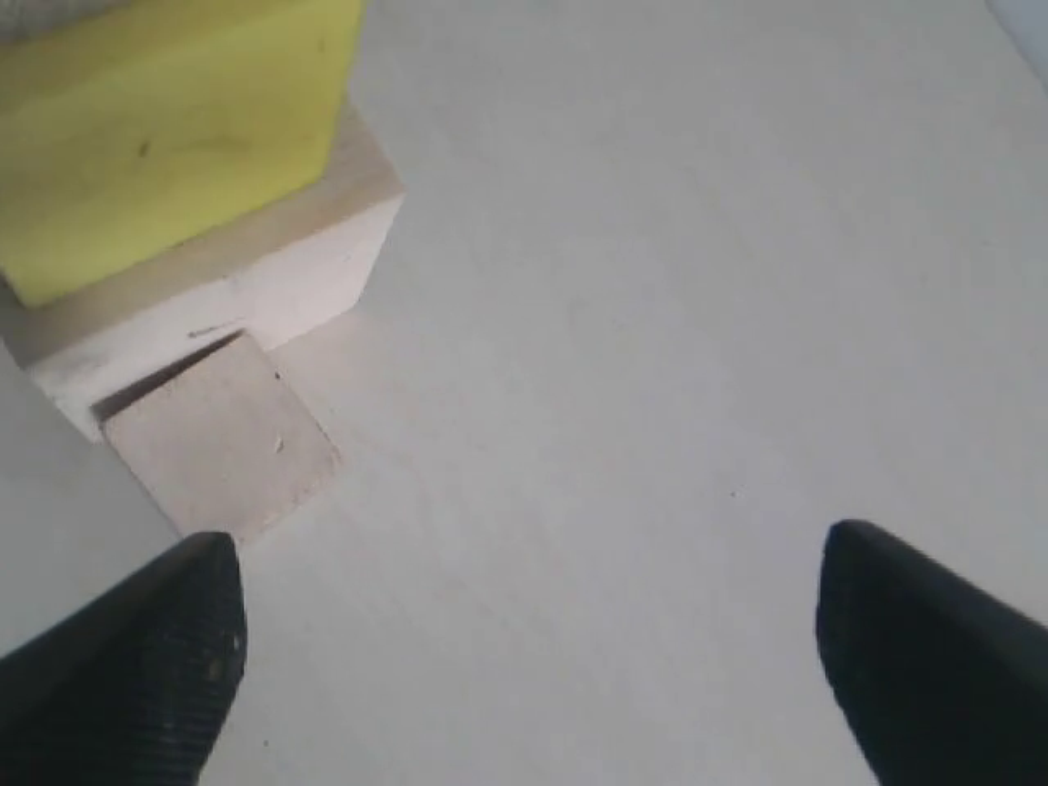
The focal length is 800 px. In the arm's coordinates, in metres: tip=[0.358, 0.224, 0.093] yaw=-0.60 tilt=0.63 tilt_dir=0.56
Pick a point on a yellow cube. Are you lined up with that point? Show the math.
Yellow cube: pixel (158, 118)
Where the gripper would land if lowered straight down: (397, 561)
Error right in the picture ≈ -0.057 m
Error up in the picture ≈ 0.063 m
Picture right, in the arm's axes = (cos(yaw), sin(yaw)) = (cos(-0.60), sin(-0.60)) = (0.825, -0.565)
Picture up, in the arm's axes = (-sin(yaw), cos(yaw)) = (0.565, 0.825)
Move = error right × picture right + error up × picture up = -0.057 × (0.825, -0.565) + 0.063 × (0.565, 0.825) = (-0.011, 0.084) m
Target = tip + move = (0.358, 0.224) + (-0.011, 0.084) = (0.347, 0.308) m
Length of the move = √((-0.011)² + 0.084²) = 0.085 m
Lined up (within 0.02 m)? 0.085 ≥ 0.02, so no
